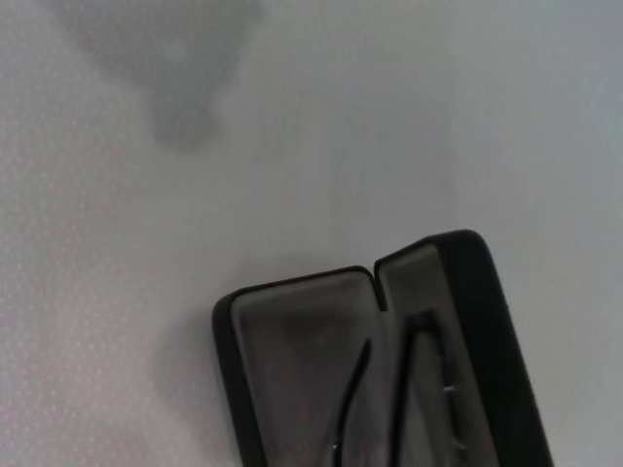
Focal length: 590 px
What's the z-distance of the spot at pixel (1, 257) from the camera (cm)?
15.6
